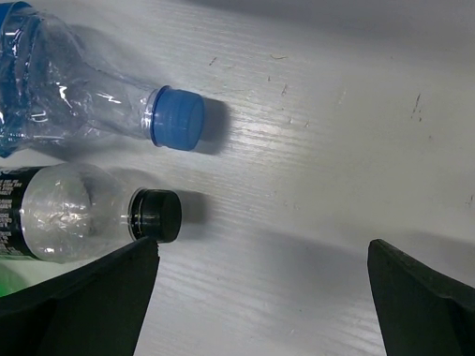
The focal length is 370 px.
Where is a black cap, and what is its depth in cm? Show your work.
Pixel: (155, 212)
Edge pixels: (129, 214), (181, 217)
Size in pixels = √((181 − 129)² + (217 − 214)²) = 52 px
Physical size ≈ 2.8 cm
Distance = focal length × physical size / size in pixels = 370 × 2.8 / 52 = 19.9 cm
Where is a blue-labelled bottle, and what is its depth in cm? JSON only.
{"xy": [35, 90], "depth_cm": 19.3}
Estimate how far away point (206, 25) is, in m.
0.211
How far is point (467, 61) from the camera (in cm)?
18.0
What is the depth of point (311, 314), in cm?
21.2
